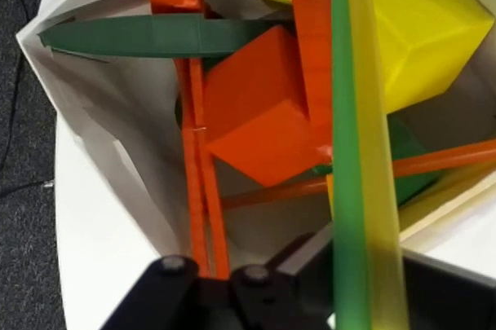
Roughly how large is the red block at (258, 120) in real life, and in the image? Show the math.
Physical size: about 7.0 cm
Opposite edges: (242, 48), (273, 185)
Size in pixels = sqrt((273 - 242)^2 + (185 - 48)^2) = 140 px
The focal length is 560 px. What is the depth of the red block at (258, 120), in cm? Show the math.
Distance from the camera = focal length * physical size / size in pixels = 560 * 7.0 / 140 = 28.0 cm
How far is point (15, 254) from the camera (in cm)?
122.7
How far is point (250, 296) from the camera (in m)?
0.12
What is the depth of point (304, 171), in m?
0.28
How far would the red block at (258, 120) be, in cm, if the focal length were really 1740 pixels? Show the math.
Distance from the camera = focal length * physical size / size in pixels = 1740 * 7.0 / 140 = 87.0 cm
